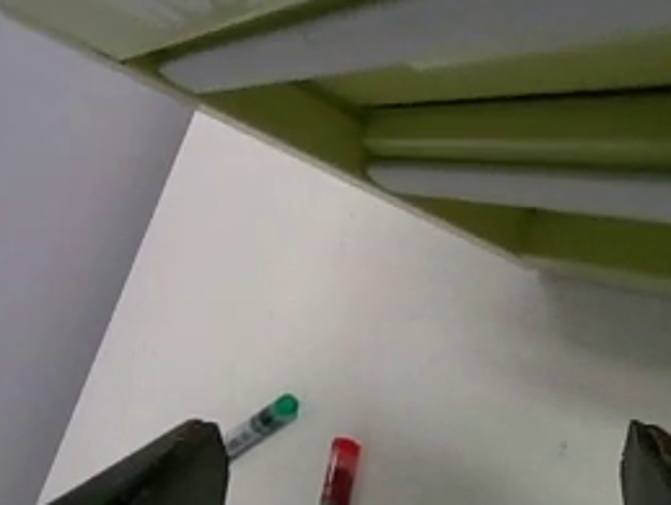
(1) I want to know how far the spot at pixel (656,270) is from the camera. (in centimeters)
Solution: I'd say 25.4 cm.
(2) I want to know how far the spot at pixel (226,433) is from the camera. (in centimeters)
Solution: I'd say 49.6 cm.
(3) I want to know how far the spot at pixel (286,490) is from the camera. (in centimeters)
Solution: I'd say 43.4 cm.
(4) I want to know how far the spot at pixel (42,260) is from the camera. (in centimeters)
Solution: I'd say 84.3 cm.
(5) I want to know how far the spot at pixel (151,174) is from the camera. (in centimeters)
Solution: I'd say 86.8 cm.
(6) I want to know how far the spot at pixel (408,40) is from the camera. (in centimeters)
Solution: I'd say 14.4 cm.
